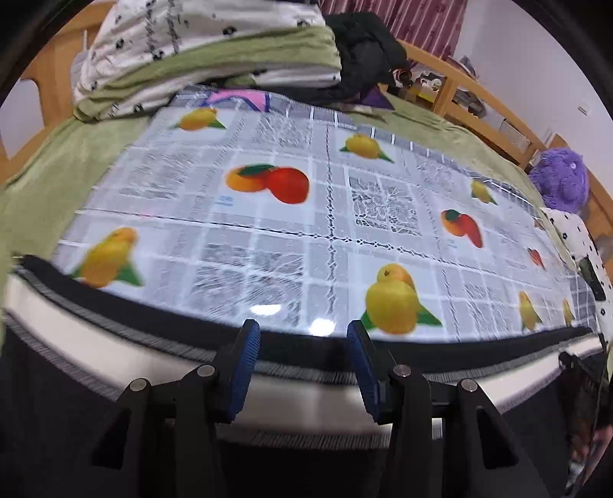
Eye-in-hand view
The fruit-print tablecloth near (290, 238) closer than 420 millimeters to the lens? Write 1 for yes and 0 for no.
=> 1
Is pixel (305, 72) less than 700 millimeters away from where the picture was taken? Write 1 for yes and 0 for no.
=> 1
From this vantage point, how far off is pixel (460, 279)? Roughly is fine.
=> It's about 212 millimeters away.
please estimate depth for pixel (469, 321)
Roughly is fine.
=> Looks like 184 millimeters.
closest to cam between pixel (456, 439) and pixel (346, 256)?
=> I'd say pixel (456, 439).
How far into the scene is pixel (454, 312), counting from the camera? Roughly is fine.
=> That's 187 millimeters.
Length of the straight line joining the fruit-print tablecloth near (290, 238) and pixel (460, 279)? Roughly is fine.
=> About 183 millimeters.
